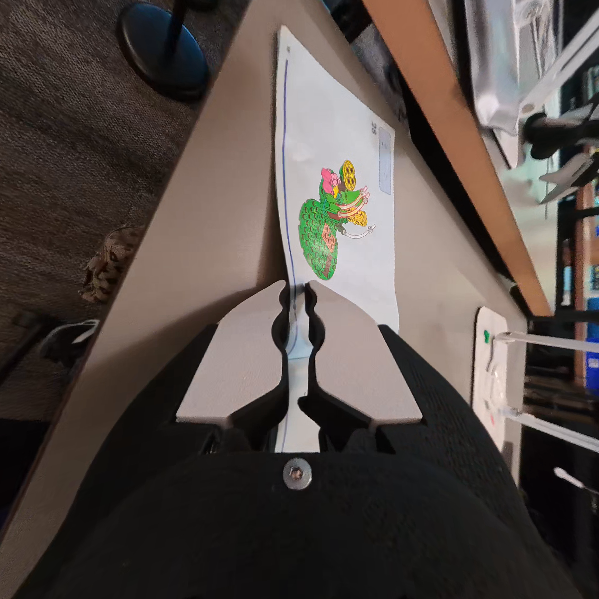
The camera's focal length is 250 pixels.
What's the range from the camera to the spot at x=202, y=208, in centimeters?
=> The depth is 11.9 cm.
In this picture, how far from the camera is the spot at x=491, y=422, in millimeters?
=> 380 mm, roughly.
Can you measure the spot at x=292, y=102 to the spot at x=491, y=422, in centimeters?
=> 48.2 cm
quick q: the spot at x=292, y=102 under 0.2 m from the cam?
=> Yes
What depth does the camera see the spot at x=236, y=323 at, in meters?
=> 0.096 m from the camera.
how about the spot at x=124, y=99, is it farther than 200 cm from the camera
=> No
